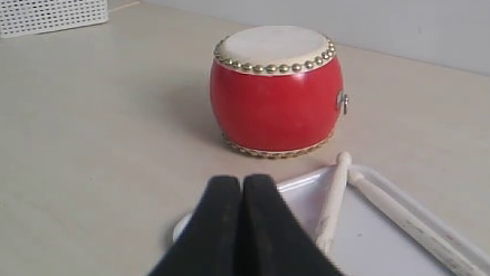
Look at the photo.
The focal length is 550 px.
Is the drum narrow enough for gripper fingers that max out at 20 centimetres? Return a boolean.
true
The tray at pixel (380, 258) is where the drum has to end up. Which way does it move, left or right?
right
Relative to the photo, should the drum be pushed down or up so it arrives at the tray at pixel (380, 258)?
down
